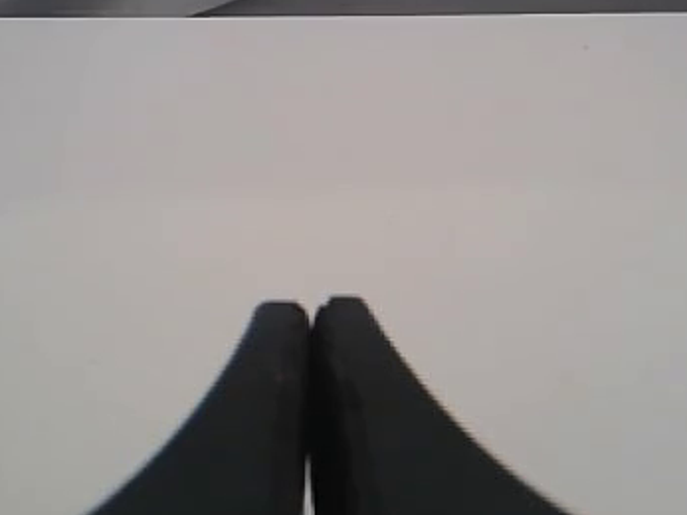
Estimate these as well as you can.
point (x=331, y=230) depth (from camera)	47 cm
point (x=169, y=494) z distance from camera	7 cm
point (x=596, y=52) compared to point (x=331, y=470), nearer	point (x=331, y=470)
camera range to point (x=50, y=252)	45 cm
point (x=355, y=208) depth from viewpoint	48 cm
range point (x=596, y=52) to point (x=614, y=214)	19 cm
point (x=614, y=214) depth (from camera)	49 cm
